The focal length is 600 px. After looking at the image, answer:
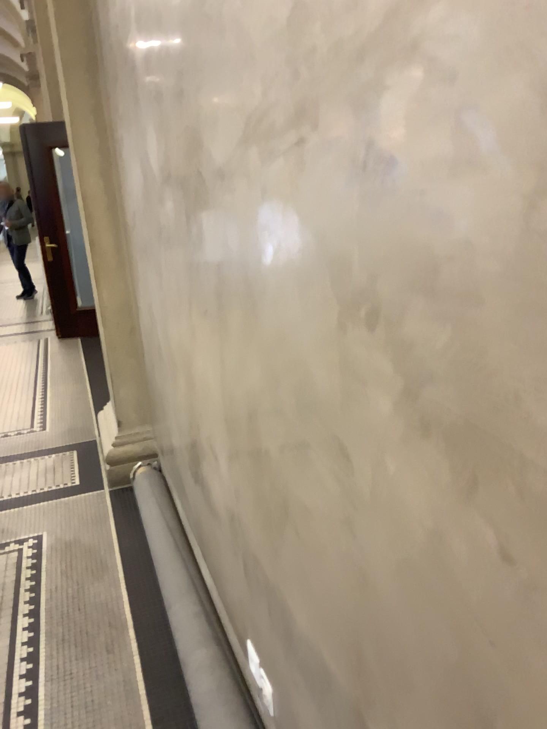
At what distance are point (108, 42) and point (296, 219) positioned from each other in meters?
2.01

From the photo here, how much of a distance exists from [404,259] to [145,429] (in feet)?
9.03

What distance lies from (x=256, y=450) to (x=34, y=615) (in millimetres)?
1550

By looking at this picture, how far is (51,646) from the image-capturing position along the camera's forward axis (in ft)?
6.85

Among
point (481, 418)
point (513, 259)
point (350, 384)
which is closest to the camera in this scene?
point (513, 259)

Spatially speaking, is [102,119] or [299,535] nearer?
[299,535]

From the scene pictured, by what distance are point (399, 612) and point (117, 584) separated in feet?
6.38

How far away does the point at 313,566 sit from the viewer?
0.99m

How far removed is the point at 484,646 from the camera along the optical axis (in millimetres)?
544

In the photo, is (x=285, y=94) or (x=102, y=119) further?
(x=102, y=119)

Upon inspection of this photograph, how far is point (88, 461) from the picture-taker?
354 centimetres

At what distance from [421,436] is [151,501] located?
2309 millimetres

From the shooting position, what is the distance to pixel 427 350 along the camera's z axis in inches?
22.1

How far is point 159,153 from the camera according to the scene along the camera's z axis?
1.73 meters

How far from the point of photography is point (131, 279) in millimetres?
2762

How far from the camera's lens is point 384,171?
1.91 ft

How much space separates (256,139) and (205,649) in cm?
156

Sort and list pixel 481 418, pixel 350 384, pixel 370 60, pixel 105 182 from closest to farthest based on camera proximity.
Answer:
pixel 481 418, pixel 370 60, pixel 350 384, pixel 105 182

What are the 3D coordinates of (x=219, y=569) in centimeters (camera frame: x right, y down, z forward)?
(-17, 65, 186)

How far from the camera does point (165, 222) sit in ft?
5.88

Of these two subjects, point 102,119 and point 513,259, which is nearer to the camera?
point 513,259

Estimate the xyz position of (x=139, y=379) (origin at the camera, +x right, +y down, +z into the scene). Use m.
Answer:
(-0.69, 0.08, 3.05)

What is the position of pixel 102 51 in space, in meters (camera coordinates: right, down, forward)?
(-0.74, -1.34, 2.57)
